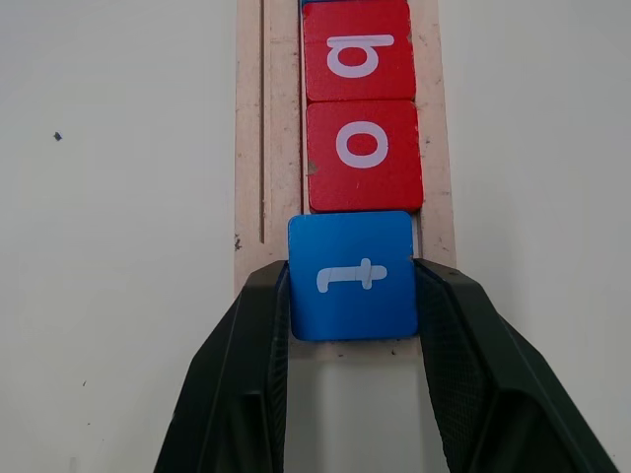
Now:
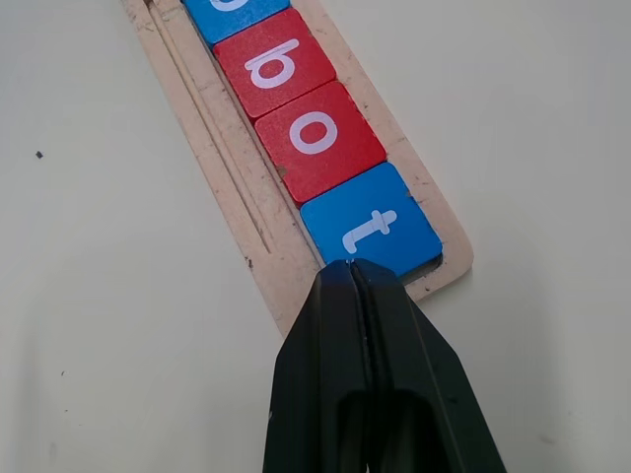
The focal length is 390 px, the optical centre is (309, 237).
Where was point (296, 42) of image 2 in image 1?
[391, 40]
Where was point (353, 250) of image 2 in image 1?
moved
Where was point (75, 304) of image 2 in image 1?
[147, 326]
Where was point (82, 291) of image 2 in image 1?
[154, 311]
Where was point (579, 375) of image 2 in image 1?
out of view
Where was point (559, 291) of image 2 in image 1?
out of view
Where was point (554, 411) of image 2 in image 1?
out of view
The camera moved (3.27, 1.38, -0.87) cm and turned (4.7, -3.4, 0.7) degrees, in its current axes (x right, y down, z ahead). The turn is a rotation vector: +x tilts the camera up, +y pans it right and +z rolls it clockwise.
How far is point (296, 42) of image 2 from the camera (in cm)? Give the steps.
Same point in image 1: (391, 40)
Lens distortion: small
With the camera's turn undone = (391, 40) rotated by (-4.7, 3.4, -0.7) degrees = (410, 75)
Parallax in x = 410 − 296 = 114 px
Pixels from centre = 410 − 309 = 101 px
Depth = (focal length × move right − pixels from centre × move ahead) / parallax = (390 × 3.27 − 101 × (-0.87)) / 114 = (1275.3 − (-87.87)) / 114 = 1363.17 / 114 = 12.0 cm
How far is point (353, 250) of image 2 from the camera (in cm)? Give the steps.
Same point in image 1: it moved, so can't triangulate
Estimated depth ≈ 10.4 cm
